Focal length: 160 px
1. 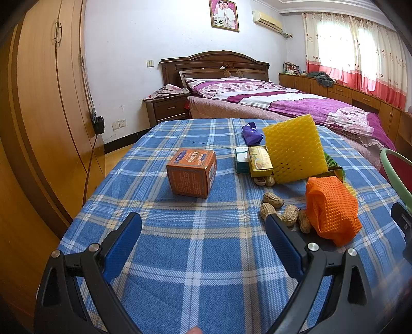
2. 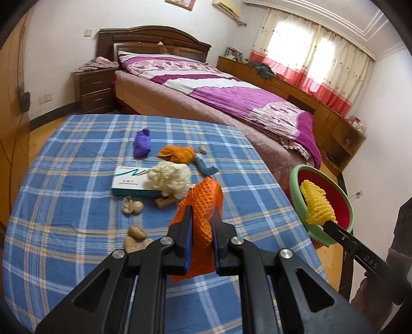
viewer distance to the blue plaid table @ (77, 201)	7.3 inches
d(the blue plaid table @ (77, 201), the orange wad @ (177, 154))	7.9 inches
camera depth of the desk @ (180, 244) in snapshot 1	5.5 inches
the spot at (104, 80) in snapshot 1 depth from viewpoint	52.0 inches
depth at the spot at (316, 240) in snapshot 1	4.7 inches
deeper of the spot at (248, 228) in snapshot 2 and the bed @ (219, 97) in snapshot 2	The bed @ (219, 97) in snapshot 2
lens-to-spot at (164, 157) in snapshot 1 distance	11.1 inches
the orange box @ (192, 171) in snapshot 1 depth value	6.8 inches
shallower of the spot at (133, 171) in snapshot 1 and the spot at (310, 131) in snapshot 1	The spot at (310, 131) in snapshot 1
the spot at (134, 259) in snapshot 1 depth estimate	4.8 inches
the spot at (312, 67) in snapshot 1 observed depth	86.4 inches
